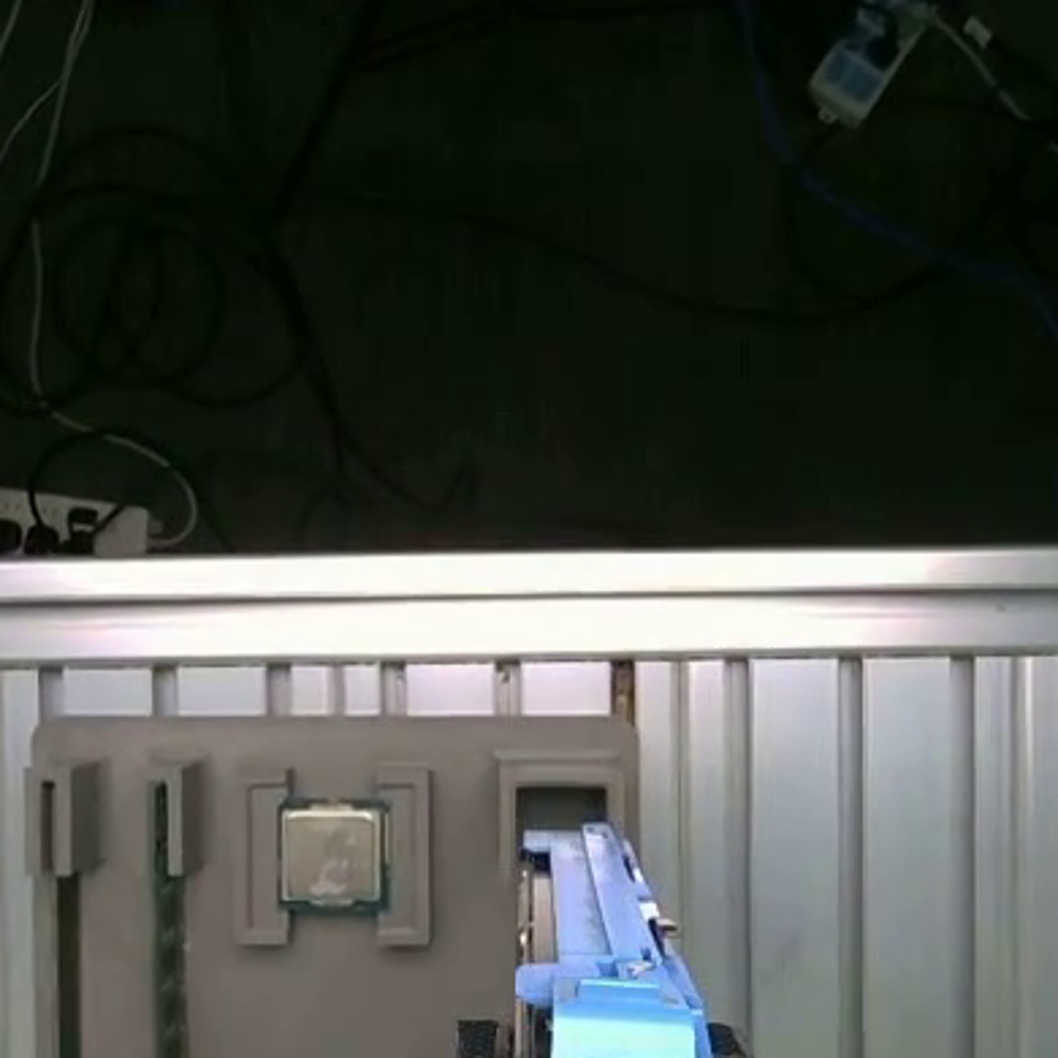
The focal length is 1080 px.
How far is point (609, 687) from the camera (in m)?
0.376
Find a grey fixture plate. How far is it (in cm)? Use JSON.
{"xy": [381, 1021], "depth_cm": 36.6}
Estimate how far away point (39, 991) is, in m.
0.362
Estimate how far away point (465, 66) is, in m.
1.199
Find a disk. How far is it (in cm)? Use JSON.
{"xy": [584, 926], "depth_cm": 18.6}
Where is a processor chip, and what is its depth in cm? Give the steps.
Pixel: (329, 858)
Edge pixels: (333, 798), (333, 912)
Apparent size = 912 - 798 = 114 px
Actual size: about 3.8 cm
Distance from the camera = focal length * actual size / apparent size = 1080 * 3.8 / 114 = 36.0 cm
